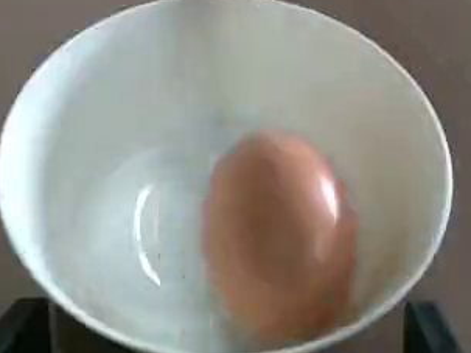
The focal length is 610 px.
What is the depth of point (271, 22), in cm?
18.3
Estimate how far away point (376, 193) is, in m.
0.17
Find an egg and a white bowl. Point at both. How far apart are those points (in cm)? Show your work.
Egg: pixel (277, 237), depth: about 16.5 cm
White bowl: pixel (97, 182), depth: about 17.5 cm
Gap in the image plane: about 5.4 cm
Depth gap = 17.5 - 16.5 = 1.0 cm
Distance = sqrt(gap in the image plane^2 + depth gap^2) = sqrt(5.4^2 + 1.0^2) = 5.5 cm
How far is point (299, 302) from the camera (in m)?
0.16
